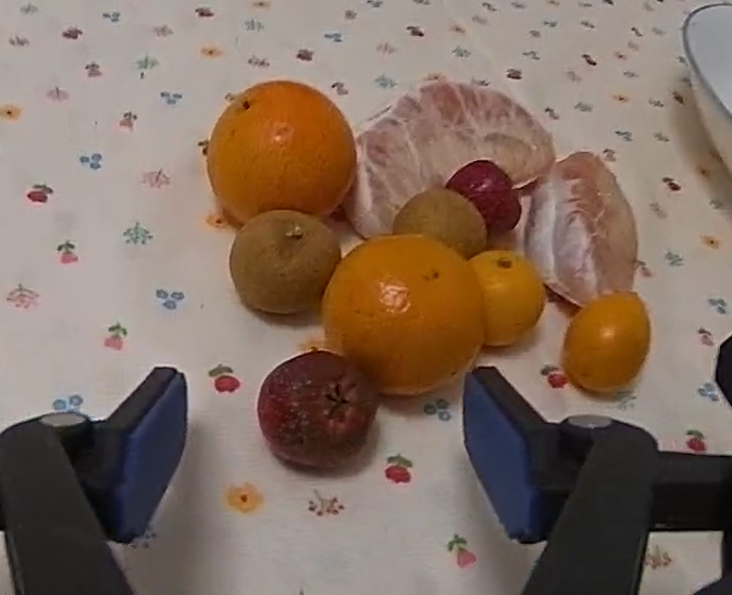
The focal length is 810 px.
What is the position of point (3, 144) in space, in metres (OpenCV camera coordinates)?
(-0.111, -0.045, 0.228)

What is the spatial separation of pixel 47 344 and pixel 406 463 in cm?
9.1

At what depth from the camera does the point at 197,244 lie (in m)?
0.222

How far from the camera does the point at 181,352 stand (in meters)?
0.196

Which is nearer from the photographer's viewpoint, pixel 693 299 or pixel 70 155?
pixel 70 155

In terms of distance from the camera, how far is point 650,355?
235mm

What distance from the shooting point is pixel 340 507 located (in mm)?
179

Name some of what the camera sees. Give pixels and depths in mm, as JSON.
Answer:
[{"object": "dark red fruit", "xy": [317, 409], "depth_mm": 173}]

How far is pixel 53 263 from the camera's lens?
203 mm

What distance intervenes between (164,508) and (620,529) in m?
0.113

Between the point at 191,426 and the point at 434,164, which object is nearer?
the point at 191,426

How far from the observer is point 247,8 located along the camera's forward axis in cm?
31.6

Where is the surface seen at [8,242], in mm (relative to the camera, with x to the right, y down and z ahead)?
(-96, -13, 204)

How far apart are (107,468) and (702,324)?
0.204 m

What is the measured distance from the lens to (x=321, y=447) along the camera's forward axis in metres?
0.174

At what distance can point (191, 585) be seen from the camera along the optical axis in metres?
0.157

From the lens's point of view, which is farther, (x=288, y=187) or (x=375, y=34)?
(x=375, y=34)

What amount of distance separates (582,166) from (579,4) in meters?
0.183
